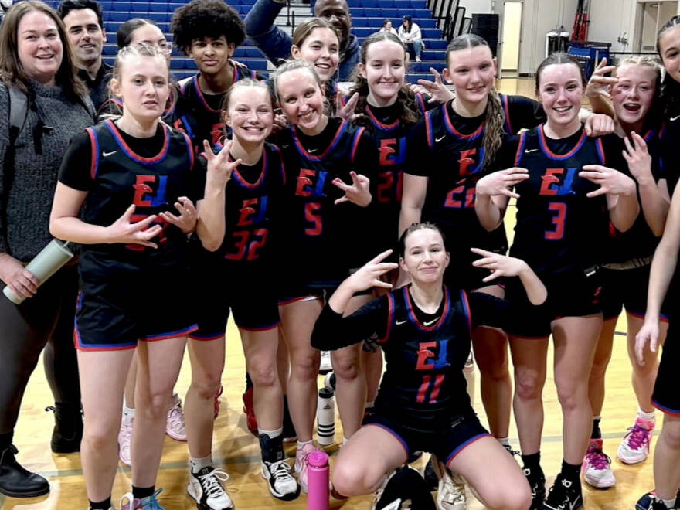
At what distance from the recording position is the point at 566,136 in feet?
9.21

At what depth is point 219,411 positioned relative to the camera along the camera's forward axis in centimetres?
407

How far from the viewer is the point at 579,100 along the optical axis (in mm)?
2733

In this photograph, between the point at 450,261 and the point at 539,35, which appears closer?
the point at 450,261

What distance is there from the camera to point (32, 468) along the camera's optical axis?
352 cm

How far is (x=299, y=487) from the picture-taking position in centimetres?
329

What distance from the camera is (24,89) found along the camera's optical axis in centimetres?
296

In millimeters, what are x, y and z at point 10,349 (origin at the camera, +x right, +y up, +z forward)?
(-1342, -388, 3160)

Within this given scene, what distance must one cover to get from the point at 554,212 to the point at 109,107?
1827mm

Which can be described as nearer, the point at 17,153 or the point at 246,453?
the point at 17,153

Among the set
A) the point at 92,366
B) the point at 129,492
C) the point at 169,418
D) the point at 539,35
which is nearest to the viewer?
the point at 92,366

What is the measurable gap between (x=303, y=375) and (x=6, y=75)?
164 cm

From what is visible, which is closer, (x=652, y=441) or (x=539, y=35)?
(x=652, y=441)

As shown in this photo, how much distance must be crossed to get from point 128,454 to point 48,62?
1.76 meters

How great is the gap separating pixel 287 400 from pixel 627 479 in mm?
1595

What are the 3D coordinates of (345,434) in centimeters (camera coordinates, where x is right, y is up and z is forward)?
(3, -79, 328)

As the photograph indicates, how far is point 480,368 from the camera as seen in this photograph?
3147 millimetres

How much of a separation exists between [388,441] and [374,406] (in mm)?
231

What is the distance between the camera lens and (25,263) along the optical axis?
120 inches

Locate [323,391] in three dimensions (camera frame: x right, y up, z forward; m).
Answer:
(-0.08, -0.71, 3.93)

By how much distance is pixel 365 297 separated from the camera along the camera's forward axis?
3.04m

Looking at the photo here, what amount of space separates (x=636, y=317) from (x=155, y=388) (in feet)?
6.52

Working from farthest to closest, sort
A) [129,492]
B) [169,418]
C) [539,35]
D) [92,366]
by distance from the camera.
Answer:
[539,35] → [169,418] → [129,492] → [92,366]
